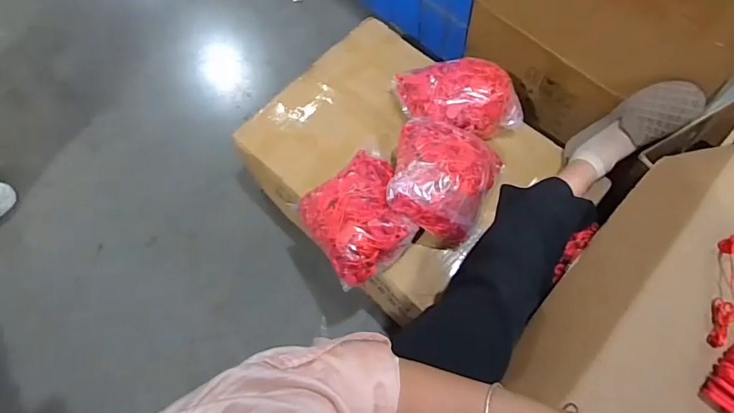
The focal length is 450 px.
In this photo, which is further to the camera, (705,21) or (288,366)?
(705,21)

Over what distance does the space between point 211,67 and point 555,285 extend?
54.19 inches

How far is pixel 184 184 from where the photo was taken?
1.221 metres

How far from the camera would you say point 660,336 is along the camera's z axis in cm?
57.5

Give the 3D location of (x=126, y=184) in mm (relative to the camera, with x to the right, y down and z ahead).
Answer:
(-649, -59, 1214)

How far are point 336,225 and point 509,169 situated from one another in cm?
37.0

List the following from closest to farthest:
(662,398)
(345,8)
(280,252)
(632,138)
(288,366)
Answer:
(288,366) < (662,398) < (632,138) < (280,252) < (345,8)

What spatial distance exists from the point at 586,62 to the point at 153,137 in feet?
3.556

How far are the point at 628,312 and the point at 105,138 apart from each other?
125.5cm

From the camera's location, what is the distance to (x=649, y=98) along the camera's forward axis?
0.783 metres

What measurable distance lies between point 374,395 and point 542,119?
92.7 centimetres

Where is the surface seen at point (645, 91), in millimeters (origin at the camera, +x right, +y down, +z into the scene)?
(488, -201, 790)

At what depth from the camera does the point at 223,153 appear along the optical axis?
122.8 centimetres

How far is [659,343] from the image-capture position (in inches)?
22.61

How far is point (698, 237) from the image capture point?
61.6 cm

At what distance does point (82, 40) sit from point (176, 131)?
0.704 meters

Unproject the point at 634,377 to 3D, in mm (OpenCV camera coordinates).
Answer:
(335, 214, 563)

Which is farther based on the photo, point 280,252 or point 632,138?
point 280,252

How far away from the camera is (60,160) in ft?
3.924

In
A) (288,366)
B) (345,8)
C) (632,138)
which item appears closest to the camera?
(288,366)

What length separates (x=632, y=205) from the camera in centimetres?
72.5

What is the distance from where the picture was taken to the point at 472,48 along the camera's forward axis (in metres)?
1.183

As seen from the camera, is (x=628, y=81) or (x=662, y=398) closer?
(x=662, y=398)
